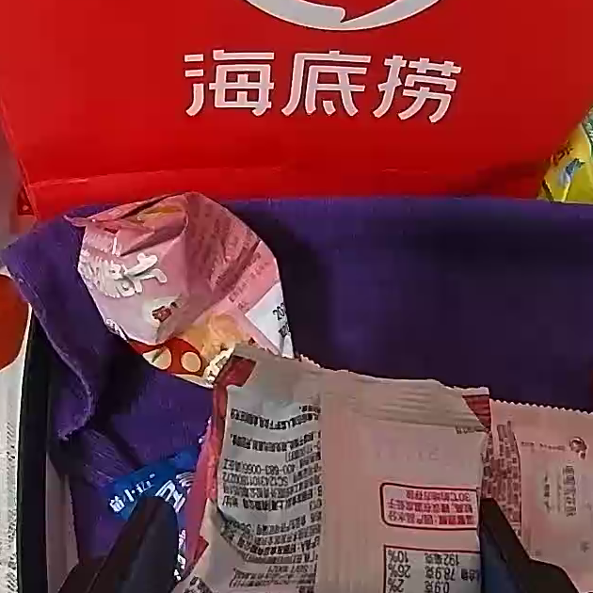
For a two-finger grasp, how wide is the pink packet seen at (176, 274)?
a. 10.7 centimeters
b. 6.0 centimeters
b
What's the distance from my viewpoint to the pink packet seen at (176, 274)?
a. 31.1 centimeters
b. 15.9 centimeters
b
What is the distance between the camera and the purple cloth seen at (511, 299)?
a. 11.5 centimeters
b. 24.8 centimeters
b
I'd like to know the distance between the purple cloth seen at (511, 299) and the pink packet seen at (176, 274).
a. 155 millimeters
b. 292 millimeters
a
